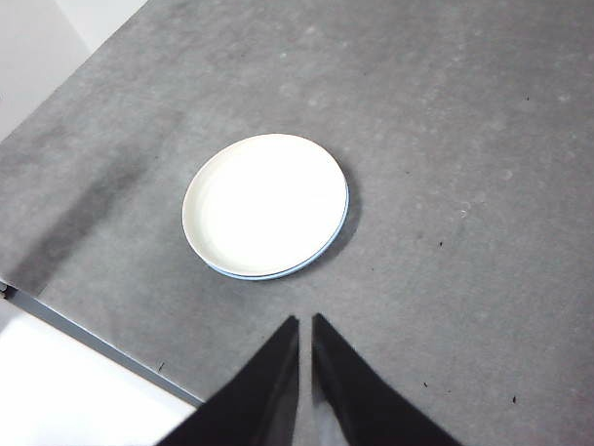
Identify the one closer to the camera: pixel <468, 111> or pixel <306, 28>.
Pixel <468, 111>

Which is the far one, pixel <273, 423> or the desk @ <453, 138>?
The desk @ <453, 138>

pixel <330, 309> further than 100 cm from cam
Write 1 for yes and 0 for no.
0

Let me know the depth of the white plate @ <265, 205>.
55.1 cm

please estimate depth for pixel <330, 236>
48.9 cm

